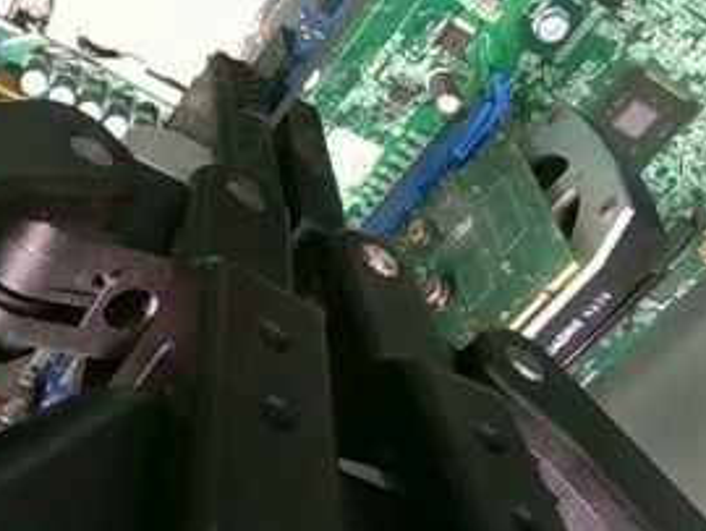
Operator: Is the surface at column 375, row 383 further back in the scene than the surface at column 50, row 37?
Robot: nope
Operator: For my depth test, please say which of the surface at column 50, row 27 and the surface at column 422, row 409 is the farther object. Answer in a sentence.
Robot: Between the surface at column 50, row 27 and the surface at column 422, row 409, the one lying at greater depth is the surface at column 50, row 27.
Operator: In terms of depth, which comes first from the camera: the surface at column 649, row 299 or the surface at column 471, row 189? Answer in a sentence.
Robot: Of the surface at column 649, row 299 and the surface at column 471, row 189, the one in front from the camera's view is the surface at column 471, row 189.
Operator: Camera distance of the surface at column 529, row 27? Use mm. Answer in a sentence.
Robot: The depth of the surface at column 529, row 27 is 246 mm.
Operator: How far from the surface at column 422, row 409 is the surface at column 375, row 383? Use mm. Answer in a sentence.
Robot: A straight line from the surface at column 375, row 383 to the surface at column 422, row 409 would be 10 mm long.
